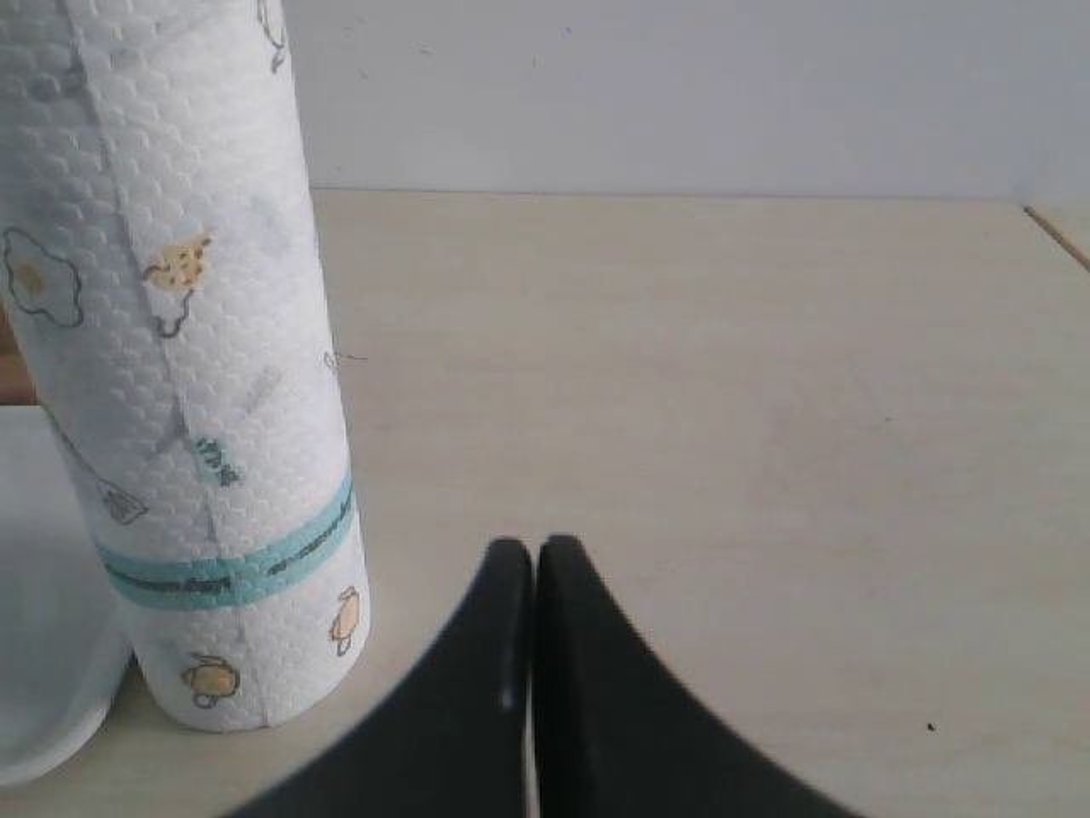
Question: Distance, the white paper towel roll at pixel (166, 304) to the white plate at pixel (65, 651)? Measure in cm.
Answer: 17.9 cm.

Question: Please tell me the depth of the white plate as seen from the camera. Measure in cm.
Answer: 30.9 cm.

